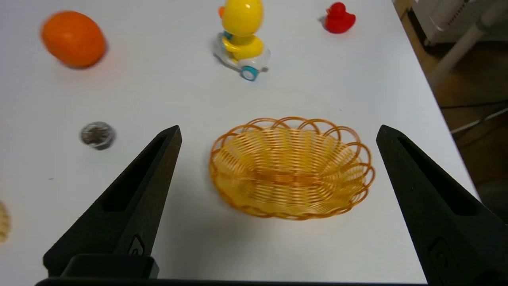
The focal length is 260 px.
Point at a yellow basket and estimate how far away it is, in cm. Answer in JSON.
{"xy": [292, 169], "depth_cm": 31.4}
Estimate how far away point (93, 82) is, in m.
0.387
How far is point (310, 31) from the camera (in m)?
0.445
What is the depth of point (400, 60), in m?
0.423
